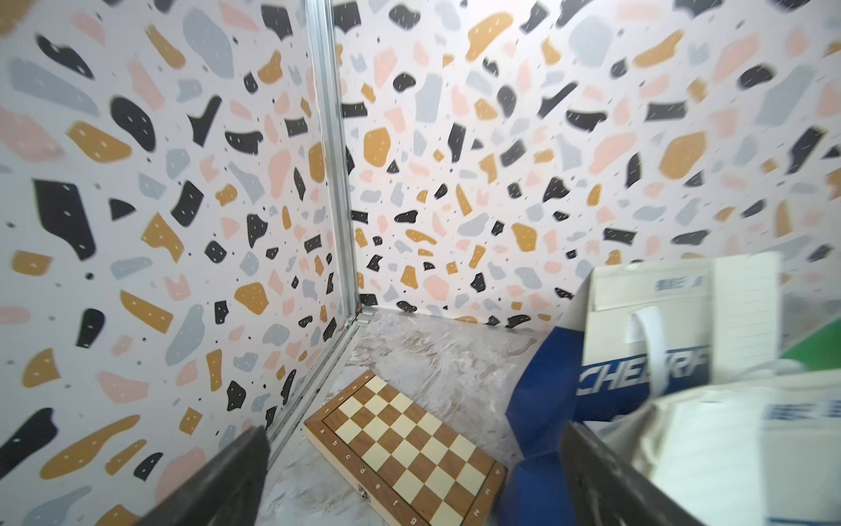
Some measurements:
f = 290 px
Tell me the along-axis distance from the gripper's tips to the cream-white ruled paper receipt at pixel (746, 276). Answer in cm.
around 16.9cm
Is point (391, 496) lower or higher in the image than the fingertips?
lower
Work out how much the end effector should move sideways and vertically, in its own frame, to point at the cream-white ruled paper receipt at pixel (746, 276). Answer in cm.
right by 29.3cm, down by 3.1cm
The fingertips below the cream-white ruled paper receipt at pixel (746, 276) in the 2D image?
yes
